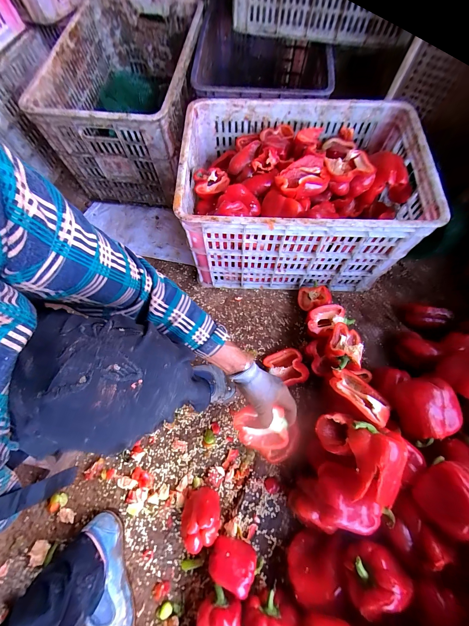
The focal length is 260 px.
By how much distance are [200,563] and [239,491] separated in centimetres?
14.5

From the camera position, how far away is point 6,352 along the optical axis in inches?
8.19

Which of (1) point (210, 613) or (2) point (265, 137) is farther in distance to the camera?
(2) point (265, 137)

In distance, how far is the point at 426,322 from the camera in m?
0.670

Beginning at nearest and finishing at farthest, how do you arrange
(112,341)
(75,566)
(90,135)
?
1. (112,341)
2. (75,566)
3. (90,135)

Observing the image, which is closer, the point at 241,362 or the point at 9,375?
the point at 9,375

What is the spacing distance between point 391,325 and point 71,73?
1.144 meters

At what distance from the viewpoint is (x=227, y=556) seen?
463 mm

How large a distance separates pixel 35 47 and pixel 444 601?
1527mm

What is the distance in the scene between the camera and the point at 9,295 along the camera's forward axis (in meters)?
0.206

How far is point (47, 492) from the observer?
0.418m

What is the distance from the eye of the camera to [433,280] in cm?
75.0

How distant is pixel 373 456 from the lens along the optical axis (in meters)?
0.401

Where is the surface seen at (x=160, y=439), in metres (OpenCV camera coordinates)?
(-0.172, 0.295, 0.597)

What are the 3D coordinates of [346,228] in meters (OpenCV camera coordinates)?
(0.208, -0.156, 0.473)

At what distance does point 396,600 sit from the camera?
1.235 feet

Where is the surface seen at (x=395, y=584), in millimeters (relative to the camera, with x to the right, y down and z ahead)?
(241, 406, 383)

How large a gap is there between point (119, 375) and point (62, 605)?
475mm

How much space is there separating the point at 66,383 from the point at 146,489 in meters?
0.504

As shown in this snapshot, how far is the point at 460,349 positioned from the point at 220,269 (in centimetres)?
58.2

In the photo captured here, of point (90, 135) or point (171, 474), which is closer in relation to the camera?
point (171, 474)

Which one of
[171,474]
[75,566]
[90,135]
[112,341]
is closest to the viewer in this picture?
[112,341]

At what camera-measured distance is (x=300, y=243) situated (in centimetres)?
53.5
